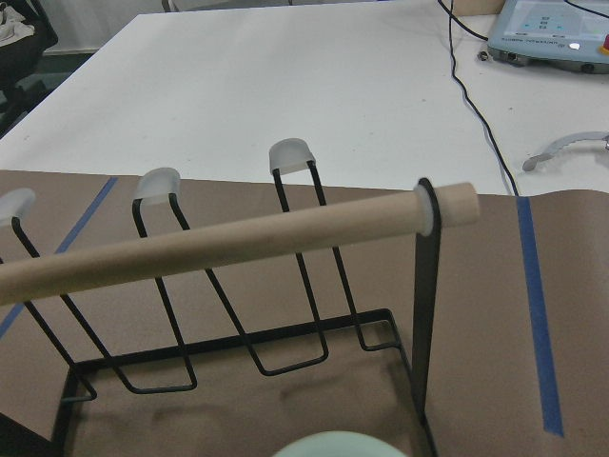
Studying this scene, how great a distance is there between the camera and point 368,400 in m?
0.276

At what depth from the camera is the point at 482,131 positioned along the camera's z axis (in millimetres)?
604

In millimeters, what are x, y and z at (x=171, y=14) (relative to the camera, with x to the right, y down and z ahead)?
(-323, -525, 1072)

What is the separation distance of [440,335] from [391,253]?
3.08 inches

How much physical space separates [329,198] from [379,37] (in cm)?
56.1

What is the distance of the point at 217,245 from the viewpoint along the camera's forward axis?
0.145 m

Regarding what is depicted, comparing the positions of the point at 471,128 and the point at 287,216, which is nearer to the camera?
the point at 287,216

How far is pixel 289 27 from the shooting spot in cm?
92.5

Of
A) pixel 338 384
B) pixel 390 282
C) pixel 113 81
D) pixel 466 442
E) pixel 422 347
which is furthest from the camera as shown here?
pixel 113 81

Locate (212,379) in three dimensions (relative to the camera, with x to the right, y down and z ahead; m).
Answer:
(-0.063, 0.101, 0.301)

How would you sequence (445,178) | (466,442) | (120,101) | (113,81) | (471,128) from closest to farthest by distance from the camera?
(466,442) → (445,178) → (471,128) → (120,101) → (113,81)

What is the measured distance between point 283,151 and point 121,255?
0.092m

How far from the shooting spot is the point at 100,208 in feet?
1.458

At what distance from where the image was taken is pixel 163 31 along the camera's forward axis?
100.4 cm

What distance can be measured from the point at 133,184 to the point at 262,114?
0.306 meters

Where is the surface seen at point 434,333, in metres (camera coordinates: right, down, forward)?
(0.088, 0.070, 0.302)

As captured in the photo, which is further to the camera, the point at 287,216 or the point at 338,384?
the point at 338,384

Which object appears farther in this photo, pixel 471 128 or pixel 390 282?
pixel 471 128

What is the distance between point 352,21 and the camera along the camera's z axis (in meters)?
0.903

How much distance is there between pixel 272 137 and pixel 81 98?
1.398 feet

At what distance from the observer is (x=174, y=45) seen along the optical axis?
94.6 cm

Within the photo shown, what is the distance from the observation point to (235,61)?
85.4 cm

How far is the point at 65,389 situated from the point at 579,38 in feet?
2.617
